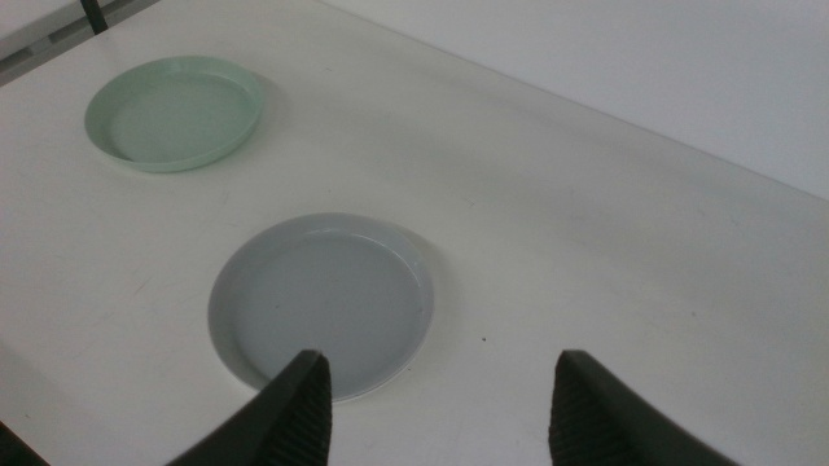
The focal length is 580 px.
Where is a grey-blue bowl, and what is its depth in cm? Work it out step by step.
Pixel: (321, 300)
Opposite edges: (213, 289), (431, 320)
Size in the image = √((431 - 213)² + (320 - 289)²) = 220 px
Actual size ≈ 18.6 cm
Depth = focal length × actual size / size in the image = 580 × 18.6 / 220 = 49.0 cm
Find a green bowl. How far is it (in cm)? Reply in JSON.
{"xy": [175, 109], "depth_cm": 67.5}
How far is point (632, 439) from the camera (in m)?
0.082
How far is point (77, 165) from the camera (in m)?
0.624
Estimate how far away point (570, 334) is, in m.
0.492
